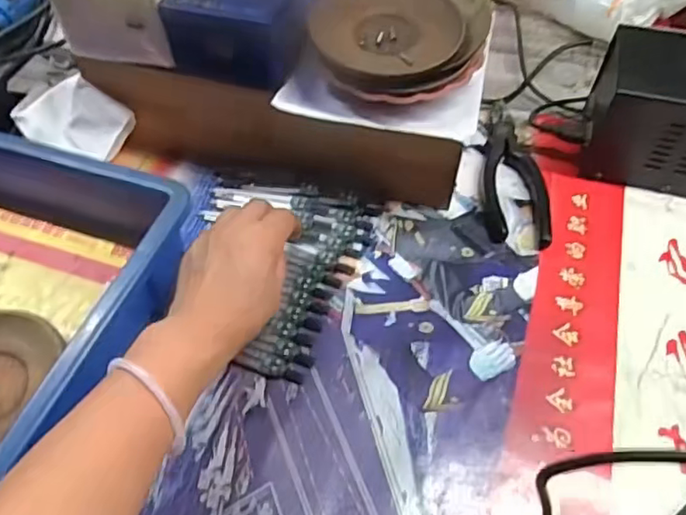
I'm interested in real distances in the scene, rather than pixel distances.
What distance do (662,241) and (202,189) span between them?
1.315 ft

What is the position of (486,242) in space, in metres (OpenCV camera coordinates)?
(0.122, -0.012, 0.513)

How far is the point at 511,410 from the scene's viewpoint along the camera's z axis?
431 mm

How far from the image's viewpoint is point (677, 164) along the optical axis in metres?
0.51

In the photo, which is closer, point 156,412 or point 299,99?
point 156,412

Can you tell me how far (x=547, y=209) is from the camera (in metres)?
0.52

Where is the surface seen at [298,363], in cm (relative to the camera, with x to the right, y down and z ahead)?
(-3.3, 7.9, 44.9)

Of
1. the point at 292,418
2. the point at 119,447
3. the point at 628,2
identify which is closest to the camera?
the point at 119,447

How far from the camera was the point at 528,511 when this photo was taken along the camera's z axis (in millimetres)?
386

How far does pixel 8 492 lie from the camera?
278mm

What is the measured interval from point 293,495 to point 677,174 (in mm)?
408

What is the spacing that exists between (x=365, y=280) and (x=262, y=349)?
0.341 ft

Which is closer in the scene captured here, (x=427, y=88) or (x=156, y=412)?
(x=156, y=412)

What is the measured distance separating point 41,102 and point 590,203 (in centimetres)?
50.7

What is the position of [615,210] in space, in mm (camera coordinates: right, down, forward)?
(238, -41, 529)

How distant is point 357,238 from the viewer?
0.52 meters

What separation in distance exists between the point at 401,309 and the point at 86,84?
33.8 centimetres

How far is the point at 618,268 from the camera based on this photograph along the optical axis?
497 mm

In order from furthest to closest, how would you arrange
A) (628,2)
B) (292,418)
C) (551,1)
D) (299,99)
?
(551,1) → (628,2) → (299,99) → (292,418)

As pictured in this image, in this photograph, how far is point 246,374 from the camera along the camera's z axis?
44.7 cm

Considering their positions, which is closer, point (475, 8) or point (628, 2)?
point (475, 8)

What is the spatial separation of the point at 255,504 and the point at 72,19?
38.8cm

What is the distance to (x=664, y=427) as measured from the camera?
0.42m
